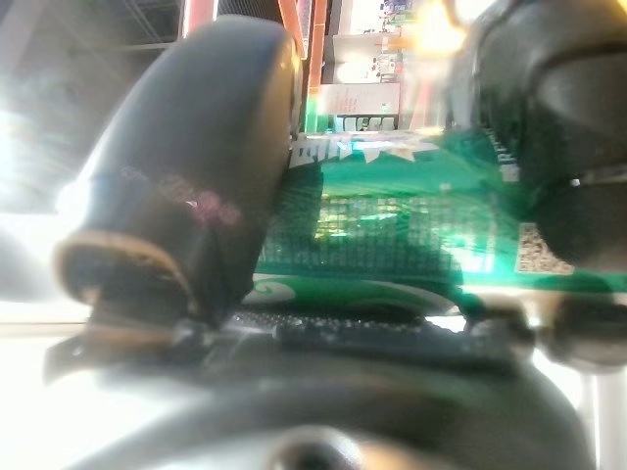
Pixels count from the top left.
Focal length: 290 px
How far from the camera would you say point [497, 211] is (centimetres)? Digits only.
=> 6.7
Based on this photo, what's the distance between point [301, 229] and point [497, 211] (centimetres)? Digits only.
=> 4.5
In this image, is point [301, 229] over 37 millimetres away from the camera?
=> yep
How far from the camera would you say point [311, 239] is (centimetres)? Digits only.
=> 7.2
